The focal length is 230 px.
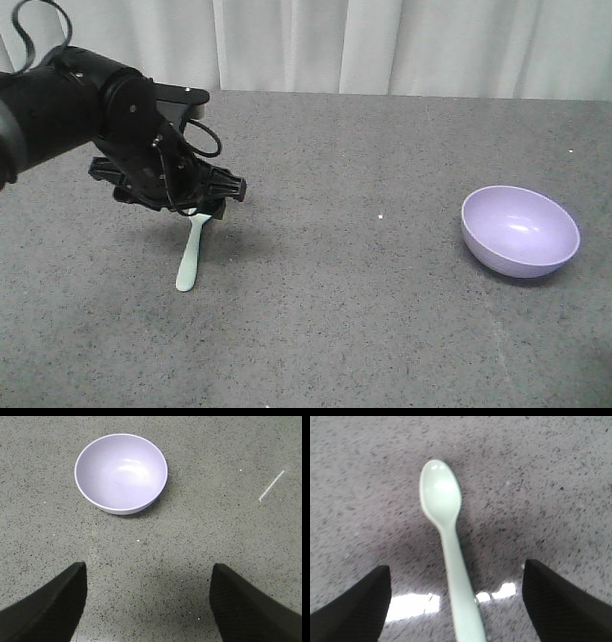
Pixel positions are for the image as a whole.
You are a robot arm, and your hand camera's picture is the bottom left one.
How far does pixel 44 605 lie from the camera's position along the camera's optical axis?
7.7 cm

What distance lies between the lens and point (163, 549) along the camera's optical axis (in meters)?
0.353

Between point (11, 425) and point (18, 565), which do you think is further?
point (11, 425)

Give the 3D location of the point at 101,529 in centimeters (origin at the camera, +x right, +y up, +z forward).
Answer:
(-7.6, -1.2, 36.3)

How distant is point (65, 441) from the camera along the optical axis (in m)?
0.432

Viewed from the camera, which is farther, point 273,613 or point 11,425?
point 11,425

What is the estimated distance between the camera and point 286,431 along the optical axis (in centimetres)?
46.0

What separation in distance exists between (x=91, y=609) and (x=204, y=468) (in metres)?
0.296

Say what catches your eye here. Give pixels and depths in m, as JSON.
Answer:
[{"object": "bowl", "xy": [121, 472], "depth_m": 0.391}]

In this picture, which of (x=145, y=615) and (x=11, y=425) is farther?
(x=11, y=425)

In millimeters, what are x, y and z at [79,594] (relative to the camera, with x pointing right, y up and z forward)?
(-32, -33, 106)

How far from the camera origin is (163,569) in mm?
341

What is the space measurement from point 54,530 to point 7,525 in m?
0.072

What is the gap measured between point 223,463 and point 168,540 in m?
0.182

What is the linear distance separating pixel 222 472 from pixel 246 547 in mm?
140

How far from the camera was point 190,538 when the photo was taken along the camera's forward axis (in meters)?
0.362

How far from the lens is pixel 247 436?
1.483 ft

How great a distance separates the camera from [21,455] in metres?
0.416
